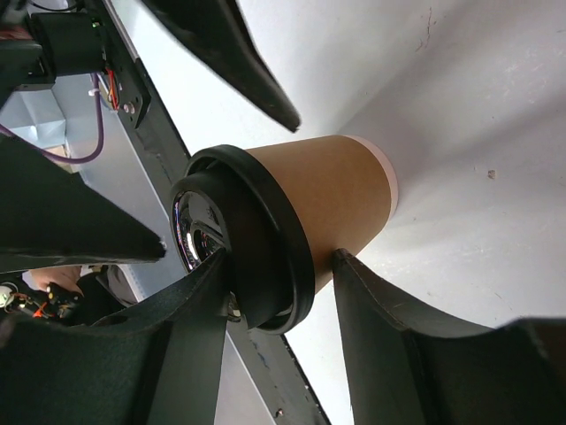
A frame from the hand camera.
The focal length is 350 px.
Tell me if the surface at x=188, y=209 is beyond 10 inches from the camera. no
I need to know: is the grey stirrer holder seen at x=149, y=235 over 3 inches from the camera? not in view
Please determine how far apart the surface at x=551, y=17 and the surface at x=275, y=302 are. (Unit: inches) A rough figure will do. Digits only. 6
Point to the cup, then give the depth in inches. x=327, y=196, 6 inches
